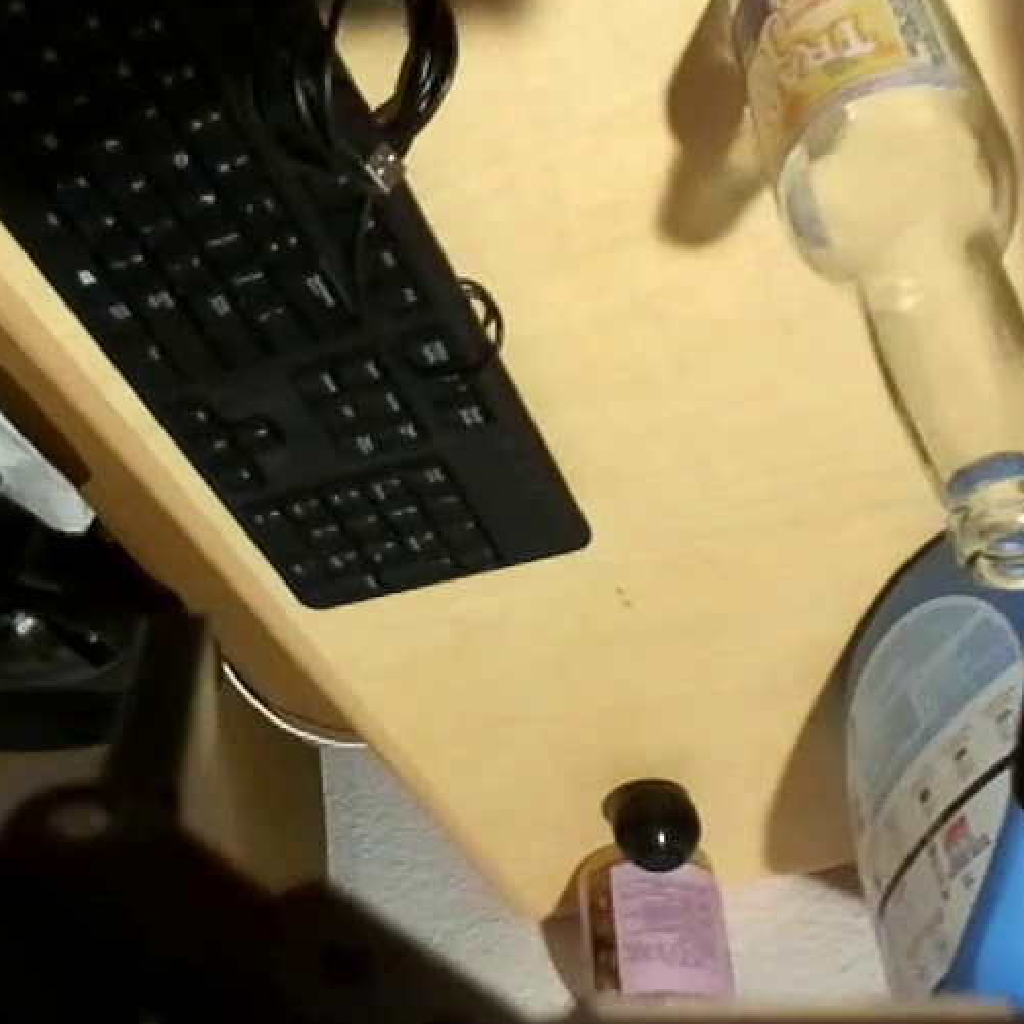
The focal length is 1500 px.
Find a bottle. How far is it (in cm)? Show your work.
Position in the image: (640, 883)
Edge pixels: (579, 904), (716, 884)
Size in the image = sqrt((716 - 579)^2 + (904 - 884)^2) = 138 px
Actual size: about 7.8 cm
Distance = focal length * actual size / size in the image = 1500 * 7.8 / 138 = 84.8 cm
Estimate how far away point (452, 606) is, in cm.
73.1
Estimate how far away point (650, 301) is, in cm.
58.3
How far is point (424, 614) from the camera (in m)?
0.735
